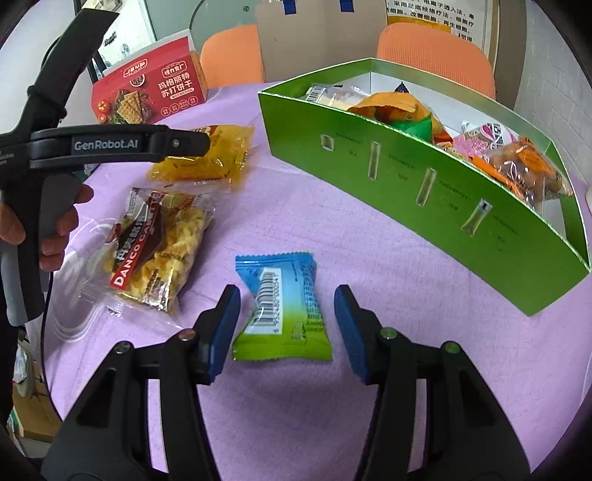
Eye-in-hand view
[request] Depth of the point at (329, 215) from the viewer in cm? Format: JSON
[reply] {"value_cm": 16.3}
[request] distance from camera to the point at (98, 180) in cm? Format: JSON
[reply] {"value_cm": 26.2}
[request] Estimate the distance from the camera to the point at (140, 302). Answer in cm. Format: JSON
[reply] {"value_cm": 11.7}
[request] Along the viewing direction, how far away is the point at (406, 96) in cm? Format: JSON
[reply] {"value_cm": 12.1}
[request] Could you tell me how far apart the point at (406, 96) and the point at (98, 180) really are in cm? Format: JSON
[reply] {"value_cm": 41.1}
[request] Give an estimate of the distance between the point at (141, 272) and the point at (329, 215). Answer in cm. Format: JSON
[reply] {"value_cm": 13.6}
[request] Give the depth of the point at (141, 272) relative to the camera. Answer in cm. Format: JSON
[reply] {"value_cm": 12.3}
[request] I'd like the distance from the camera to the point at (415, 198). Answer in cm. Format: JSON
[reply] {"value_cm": 12.4}
